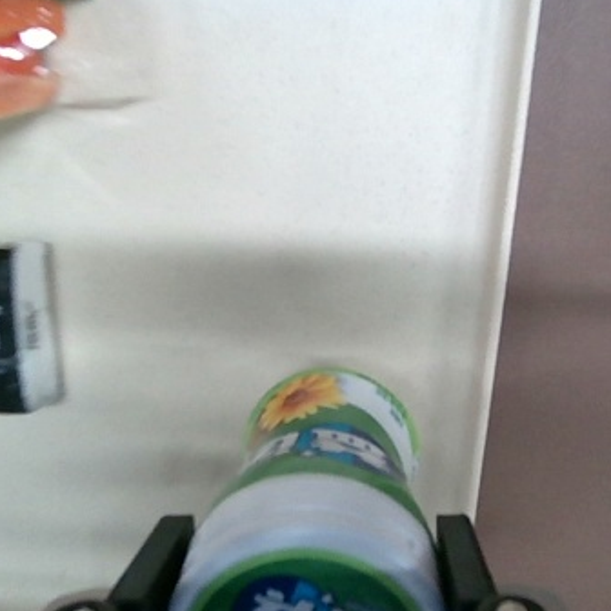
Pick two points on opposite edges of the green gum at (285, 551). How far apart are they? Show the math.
Actual span ≈ 4.5 cm
Opposite edges: (188, 551), (433, 551)
Span in the image = 433 - 188 = 245 px
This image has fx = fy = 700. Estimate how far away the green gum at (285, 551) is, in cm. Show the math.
Depth = focal length × actual span / span in the image = 700 × 4.5 / 245 = 12.9 cm
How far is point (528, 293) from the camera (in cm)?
23.8
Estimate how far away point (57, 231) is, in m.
0.234
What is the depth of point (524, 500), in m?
0.254
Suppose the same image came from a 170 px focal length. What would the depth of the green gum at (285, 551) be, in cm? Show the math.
Depth = focal length × actual span / span in the image = 170 × 4.5 / 245 = 3.1 cm
